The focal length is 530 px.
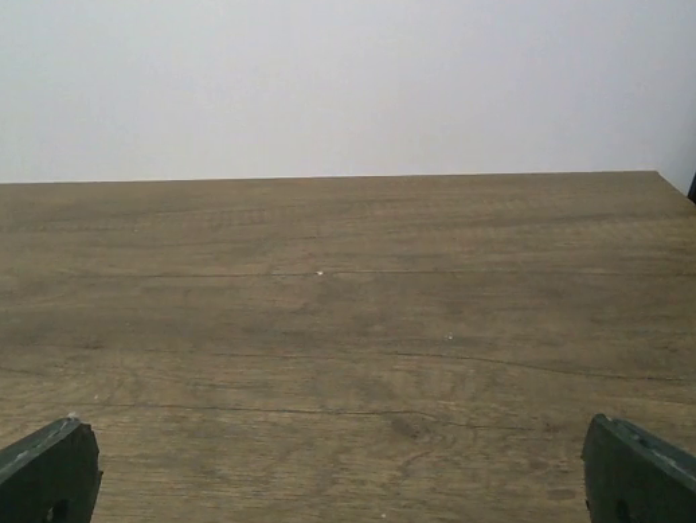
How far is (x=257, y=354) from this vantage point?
29.7 cm

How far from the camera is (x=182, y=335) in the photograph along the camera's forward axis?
31.1 cm

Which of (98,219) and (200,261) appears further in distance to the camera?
(98,219)

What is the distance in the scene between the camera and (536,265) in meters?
0.37

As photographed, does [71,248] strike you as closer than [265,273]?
No

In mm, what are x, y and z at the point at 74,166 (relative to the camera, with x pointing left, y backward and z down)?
(271, -507, -94)

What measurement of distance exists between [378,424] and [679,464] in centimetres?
18.8

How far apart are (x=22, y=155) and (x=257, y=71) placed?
25.3 centimetres

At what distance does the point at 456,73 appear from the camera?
45.3cm

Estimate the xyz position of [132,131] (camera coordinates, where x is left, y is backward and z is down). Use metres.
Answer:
(0.203, -0.485, -0.123)

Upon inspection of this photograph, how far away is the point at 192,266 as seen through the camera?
37.5 centimetres

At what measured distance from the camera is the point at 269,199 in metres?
0.47

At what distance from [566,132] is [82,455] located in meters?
0.48

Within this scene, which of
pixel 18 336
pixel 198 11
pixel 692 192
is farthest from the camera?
pixel 692 192

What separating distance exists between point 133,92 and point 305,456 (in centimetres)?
37.5

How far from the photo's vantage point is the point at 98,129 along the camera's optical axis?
48.5 centimetres

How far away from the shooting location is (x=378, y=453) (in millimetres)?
238

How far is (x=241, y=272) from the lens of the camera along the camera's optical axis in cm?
36.8

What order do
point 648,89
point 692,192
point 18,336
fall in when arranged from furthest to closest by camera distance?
point 692,192 > point 648,89 > point 18,336

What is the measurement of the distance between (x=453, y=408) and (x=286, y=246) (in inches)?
7.36

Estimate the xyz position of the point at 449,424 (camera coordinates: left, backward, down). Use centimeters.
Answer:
(-4.8, -25.2, 7.8)

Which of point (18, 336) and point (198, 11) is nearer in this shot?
point (18, 336)

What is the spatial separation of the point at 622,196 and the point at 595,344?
0.692 feet
